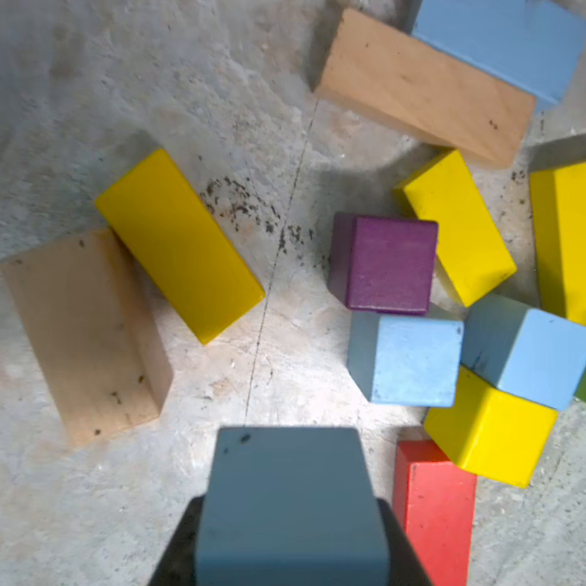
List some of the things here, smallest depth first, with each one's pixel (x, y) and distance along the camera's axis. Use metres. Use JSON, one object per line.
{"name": "purple block", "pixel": [381, 265], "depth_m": 0.137}
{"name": "yellow block", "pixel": [153, 209], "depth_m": 0.141}
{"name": "natural wooden block", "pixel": [374, 70], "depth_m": 0.142}
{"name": "yellow block", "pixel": [489, 431], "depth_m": 0.150}
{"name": "yellow block", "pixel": [474, 259], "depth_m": 0.158}

